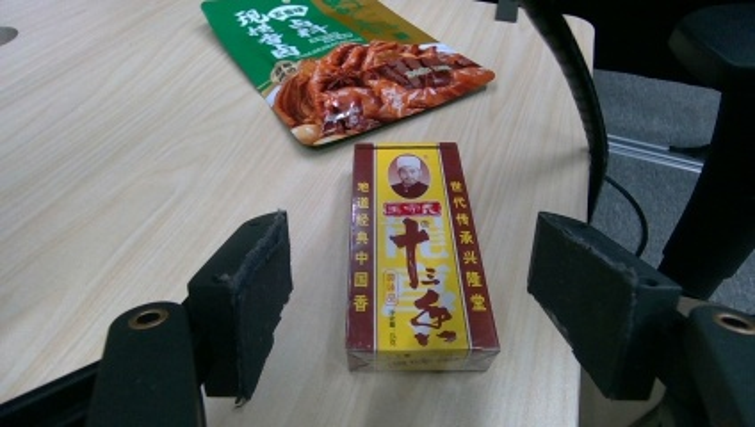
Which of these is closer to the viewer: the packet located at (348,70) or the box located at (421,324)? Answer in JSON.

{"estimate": "box"}

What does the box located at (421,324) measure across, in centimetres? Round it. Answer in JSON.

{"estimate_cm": 6}

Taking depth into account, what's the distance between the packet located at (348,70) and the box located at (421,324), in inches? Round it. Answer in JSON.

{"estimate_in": 8}

